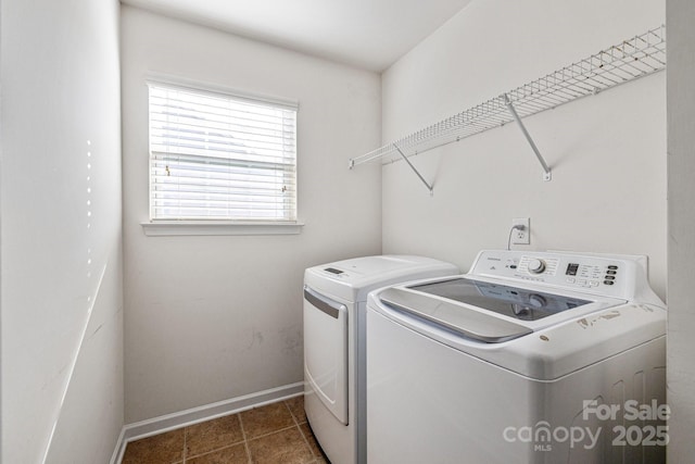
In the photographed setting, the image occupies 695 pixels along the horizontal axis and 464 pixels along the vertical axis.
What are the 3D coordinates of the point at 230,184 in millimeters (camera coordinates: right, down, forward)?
(-790, -323, 2014)

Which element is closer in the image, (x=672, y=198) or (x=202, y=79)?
(x=672, y=198)

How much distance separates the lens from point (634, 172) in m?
1.07

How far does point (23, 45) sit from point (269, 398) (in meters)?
2.14

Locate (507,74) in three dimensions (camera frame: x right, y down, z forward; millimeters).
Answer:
(805, -791, 1496)

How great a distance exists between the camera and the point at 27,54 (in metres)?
0.75

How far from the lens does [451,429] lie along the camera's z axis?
2.55 feet

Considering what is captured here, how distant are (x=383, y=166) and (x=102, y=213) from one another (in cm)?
188

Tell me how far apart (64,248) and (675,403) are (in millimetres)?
1694

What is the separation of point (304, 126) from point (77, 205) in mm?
1486

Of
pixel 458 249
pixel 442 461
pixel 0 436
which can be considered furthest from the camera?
pixel 458 249

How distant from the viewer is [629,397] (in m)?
0.74

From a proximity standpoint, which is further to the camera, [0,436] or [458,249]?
[458,249]

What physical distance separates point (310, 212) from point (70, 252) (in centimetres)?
141

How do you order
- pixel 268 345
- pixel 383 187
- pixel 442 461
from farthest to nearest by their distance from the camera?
1. pixel 383 187
2. pixel 268 345
3. pixel 442 461

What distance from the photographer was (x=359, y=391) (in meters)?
1.34

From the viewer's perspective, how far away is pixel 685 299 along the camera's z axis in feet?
2.05

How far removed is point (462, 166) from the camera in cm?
176

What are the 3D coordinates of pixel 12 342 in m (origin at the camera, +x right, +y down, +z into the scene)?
(-0.74, 0.25, 0.66)

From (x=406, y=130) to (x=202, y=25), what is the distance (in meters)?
1.52

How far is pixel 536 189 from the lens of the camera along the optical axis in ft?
4.50

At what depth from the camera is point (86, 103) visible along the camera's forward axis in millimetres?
1171

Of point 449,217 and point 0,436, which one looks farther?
point 449,217
